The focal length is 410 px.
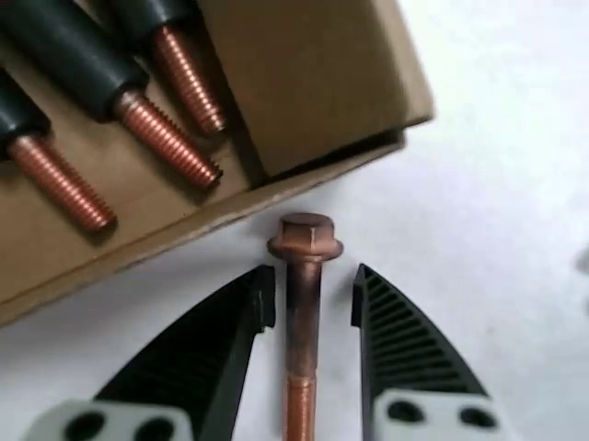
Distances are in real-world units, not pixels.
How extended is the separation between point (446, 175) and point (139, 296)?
0.356 ft

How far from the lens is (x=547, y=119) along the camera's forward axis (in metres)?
0.132

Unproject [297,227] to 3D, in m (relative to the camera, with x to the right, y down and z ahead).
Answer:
(0.001, 0.002, 0.119)

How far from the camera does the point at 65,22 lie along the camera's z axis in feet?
0.352

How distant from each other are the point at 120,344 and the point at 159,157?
0.066m

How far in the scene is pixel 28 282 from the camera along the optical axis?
0.426ft

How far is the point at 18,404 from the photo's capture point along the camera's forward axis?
0.143 m

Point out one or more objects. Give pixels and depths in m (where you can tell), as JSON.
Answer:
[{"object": "white table", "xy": [497, 184], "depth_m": 0.134}, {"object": "cardboard box", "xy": [313, 83]}, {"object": "copper bolt", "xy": [304, 317], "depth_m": 0.125}]

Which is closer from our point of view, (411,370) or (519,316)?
(411,370)

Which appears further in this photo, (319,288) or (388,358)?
(319,288)

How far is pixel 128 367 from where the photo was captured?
0.088 meters

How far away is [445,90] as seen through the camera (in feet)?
0.432

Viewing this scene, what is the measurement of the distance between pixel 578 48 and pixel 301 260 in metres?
0.110

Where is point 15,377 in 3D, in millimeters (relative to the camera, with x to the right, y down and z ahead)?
(-96, 54, 142)

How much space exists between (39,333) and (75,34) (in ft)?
0.318

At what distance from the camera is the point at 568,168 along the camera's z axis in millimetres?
133

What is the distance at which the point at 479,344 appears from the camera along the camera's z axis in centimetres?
13.9

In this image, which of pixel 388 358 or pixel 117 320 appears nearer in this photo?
pixel 388 358
